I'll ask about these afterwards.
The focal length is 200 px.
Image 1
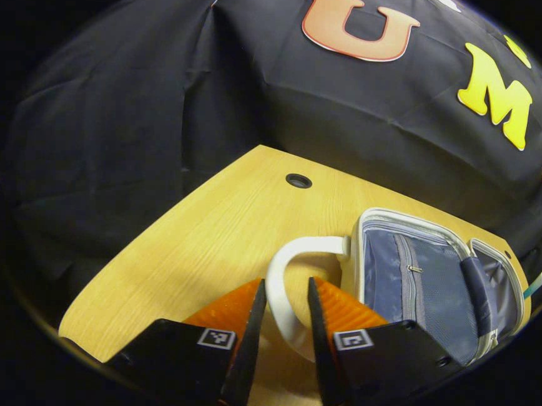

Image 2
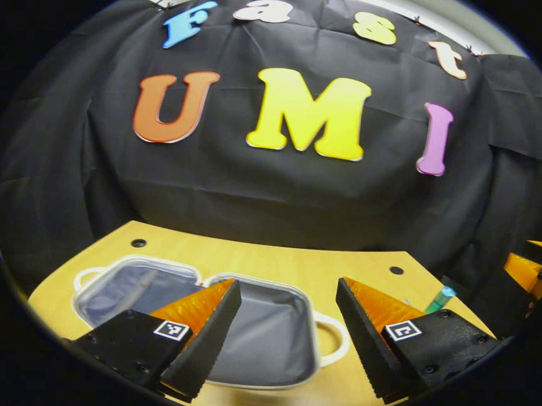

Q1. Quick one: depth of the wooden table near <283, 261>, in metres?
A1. 0.560m

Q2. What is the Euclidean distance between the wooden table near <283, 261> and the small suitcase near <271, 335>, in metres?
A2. 0.290m

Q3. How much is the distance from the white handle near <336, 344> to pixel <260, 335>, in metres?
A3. 0.138m

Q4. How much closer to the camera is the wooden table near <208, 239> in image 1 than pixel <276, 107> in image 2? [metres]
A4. 0.318m

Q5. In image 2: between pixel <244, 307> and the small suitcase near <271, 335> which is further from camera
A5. Pixel <244, 307>

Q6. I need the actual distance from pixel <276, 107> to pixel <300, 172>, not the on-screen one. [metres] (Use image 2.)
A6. 0.225m

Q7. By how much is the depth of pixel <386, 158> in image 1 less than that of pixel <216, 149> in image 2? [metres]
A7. 0.145m

